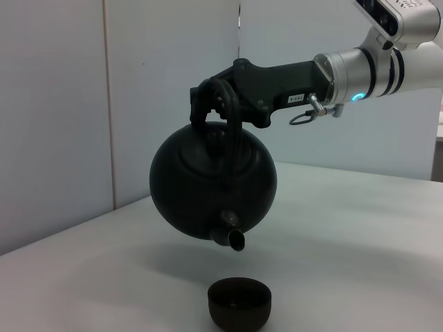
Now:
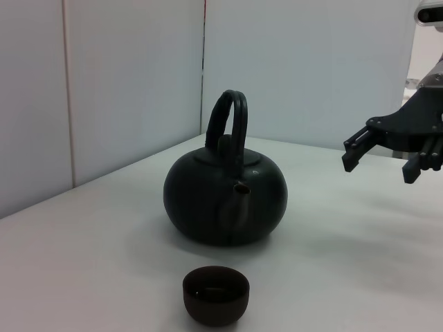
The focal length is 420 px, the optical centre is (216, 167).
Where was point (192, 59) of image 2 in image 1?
hidden
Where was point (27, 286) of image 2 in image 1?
[66, 294]
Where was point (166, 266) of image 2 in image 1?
[195, 280]
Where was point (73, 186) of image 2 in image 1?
[114, 208]
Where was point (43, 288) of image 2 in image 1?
[80, 297]
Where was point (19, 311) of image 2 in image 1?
[58, 317]
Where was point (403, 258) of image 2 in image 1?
[434, 277]
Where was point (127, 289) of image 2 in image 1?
[157, 300]
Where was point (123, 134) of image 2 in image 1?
hidden
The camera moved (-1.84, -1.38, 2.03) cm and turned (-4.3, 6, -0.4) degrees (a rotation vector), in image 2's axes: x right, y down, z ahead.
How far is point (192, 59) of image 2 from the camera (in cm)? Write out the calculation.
Same point in image 1: hidden, so can't triangulate
Depth ≈ 84.3 cm
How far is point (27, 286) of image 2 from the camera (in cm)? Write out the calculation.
Same point in image 1: (66, 294)
Lens distortion: small
With the camera's turn undone = (66, 294) rotated by (4.3, -6, 0.4) degrees = (17, 264)
Parallax in y = 264 - 286 = -22 px
Pixels from centre = 264 - 167 = 97 px
Depth = (focal length × move down - pixels from centre × move ahead) / parallax = (420 × (-1.38) - 97 × 2.03) / (-22) = (-579.6 - 196.91) / (-22) = -776.51 / (-22) = 35.3 cm
